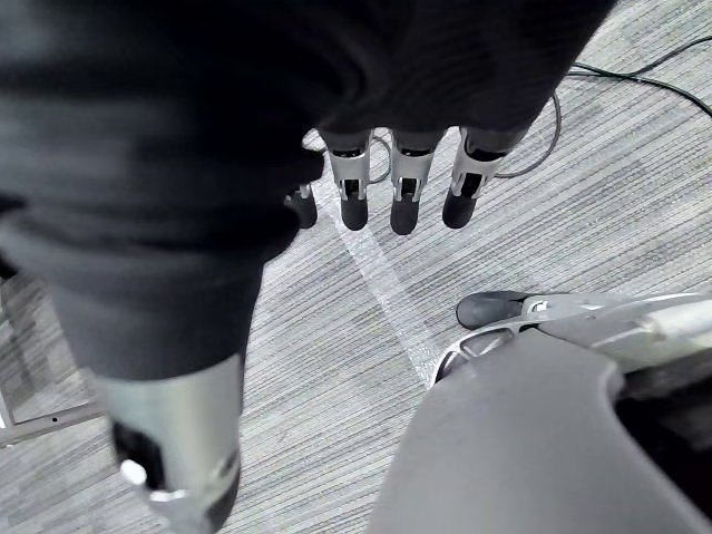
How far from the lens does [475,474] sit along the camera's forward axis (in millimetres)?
101

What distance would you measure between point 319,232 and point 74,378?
0.748 m

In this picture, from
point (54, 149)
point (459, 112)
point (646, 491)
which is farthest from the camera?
point (459, 112)

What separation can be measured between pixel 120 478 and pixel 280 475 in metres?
0.421

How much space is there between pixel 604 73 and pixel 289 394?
75.8 cm

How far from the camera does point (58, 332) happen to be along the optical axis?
0.833m

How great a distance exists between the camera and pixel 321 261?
63.9 cm

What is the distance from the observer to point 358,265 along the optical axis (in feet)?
2.030

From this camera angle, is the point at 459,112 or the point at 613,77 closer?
the point at 459,112

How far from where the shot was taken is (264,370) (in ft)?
2.184

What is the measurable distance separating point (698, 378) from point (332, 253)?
0.557 metres

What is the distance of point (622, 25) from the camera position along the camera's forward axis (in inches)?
20.73

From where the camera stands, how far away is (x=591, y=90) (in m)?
0.537

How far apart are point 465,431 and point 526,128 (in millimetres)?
103

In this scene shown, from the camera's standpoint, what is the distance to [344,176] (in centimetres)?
16.0

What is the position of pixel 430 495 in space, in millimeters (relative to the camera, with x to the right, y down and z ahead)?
(24, 74, 107)

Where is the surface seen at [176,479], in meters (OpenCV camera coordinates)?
(-0.033, 0.040, 0.060)

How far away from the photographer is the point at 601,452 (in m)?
0.077

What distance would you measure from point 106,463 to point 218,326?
1022mm

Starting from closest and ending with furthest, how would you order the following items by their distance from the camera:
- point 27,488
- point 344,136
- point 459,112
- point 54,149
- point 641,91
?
point 54,149 → point 459,112 → point 344,136 → point 641,91 → point 27,488

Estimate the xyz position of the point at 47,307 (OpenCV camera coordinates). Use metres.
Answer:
(-0.807, 0.105, 0.848)

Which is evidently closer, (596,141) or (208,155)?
(208,155)

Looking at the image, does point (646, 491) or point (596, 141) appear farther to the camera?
point (596, 141)
